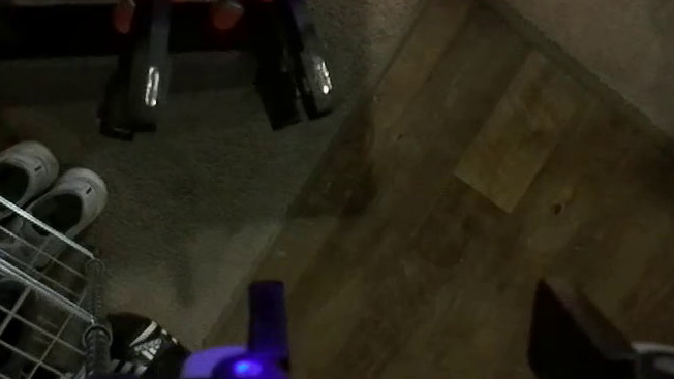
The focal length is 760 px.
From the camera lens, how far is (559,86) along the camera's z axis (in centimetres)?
148.5

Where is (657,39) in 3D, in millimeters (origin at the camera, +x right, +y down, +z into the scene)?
(608, -281, 1534)

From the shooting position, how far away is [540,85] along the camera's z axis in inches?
57.96

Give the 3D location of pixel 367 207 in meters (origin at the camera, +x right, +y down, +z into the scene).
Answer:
(0.054, 0.034, 1.395)

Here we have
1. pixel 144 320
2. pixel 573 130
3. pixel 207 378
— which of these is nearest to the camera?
pixel 207 378

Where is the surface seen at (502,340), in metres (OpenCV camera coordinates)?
(0.323, 0.297, 1.491)

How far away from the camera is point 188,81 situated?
128.0cm

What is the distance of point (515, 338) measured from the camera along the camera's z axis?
1.498m

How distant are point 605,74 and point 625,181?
0.211 meters

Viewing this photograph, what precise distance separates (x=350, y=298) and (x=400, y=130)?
32.1cm

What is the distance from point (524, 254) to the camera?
1.491 meters

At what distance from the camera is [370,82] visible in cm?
137.9

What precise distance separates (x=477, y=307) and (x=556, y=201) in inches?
10.01

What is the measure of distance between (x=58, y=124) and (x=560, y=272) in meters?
0.976

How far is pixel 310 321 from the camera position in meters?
1.379

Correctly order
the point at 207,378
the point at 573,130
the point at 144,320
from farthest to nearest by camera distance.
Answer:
the point at 573,130 > the point at 144,320 > the point at 207,378

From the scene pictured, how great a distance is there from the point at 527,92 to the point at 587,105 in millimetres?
128

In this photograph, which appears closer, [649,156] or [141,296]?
[141,296]

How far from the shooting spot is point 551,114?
1483 millimetres

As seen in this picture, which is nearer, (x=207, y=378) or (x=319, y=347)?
(x=207, y=378)

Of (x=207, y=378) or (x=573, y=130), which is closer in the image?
(x=207, y=378)

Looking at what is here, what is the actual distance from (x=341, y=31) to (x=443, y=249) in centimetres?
44.2

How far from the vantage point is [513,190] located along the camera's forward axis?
1.474m
